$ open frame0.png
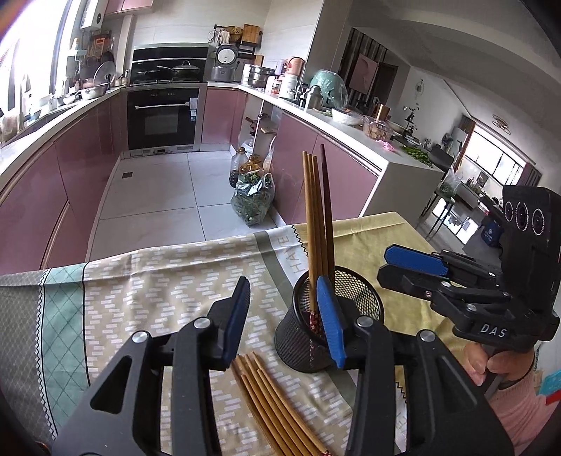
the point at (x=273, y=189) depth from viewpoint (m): 1.398
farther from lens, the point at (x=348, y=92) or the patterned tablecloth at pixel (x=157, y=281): point at (x=348, y=92)
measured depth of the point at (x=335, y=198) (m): 0.933
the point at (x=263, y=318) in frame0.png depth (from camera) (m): 0.246
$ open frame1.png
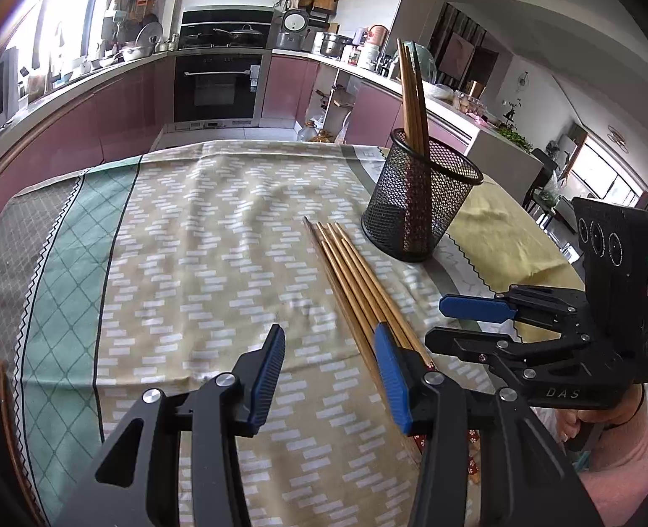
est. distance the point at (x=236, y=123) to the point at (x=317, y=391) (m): 2.478
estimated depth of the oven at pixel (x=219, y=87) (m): 1.715
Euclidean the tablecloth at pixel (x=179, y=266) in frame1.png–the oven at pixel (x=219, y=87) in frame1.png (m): 2.302
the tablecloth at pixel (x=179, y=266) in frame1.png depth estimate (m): 0.171
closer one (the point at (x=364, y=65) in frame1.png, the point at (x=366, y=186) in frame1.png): point at (x=366, y=186) in frame1.png
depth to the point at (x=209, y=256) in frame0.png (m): 0.291
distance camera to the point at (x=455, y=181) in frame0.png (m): 1.750
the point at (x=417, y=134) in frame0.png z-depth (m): 4.168
